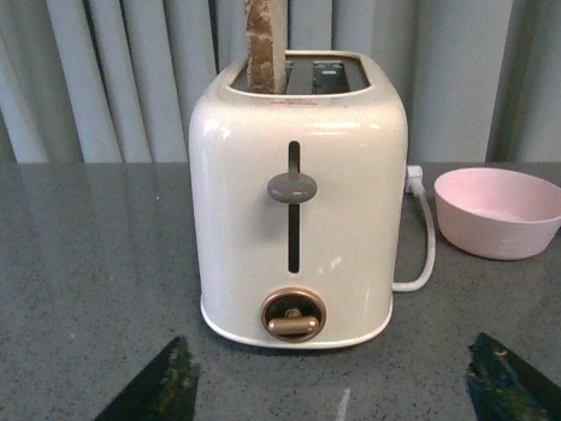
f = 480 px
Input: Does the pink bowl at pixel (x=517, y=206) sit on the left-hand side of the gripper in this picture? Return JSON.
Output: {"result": false}
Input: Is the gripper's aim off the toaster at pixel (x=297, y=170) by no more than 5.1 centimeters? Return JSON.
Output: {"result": true}
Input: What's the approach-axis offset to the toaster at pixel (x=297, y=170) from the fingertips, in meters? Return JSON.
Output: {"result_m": 0.15}
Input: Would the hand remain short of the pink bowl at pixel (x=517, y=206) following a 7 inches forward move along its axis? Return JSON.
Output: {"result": true}
